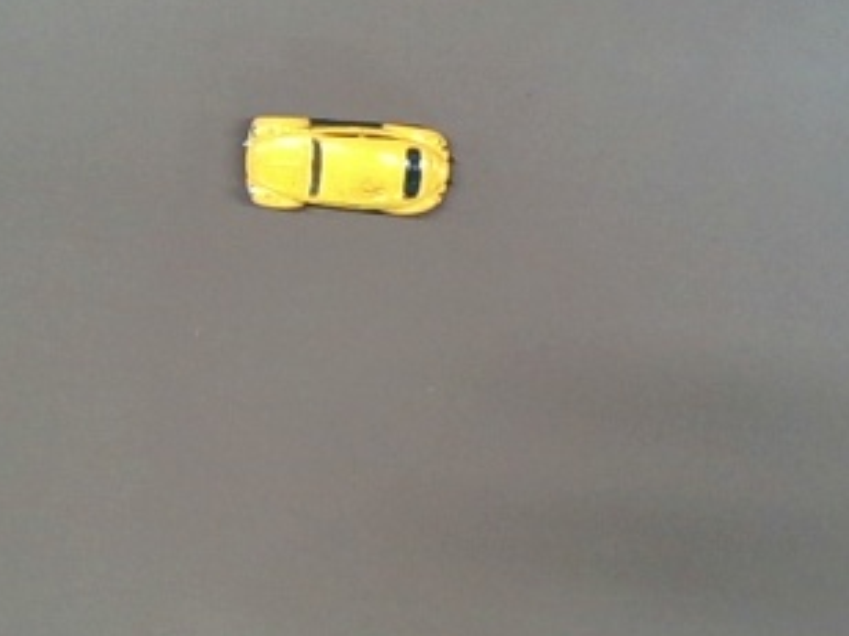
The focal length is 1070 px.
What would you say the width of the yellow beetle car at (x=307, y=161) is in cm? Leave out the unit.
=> 4.5
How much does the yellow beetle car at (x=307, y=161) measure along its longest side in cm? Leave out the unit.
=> 10.5
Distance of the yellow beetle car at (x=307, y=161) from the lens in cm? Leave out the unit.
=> 54.1
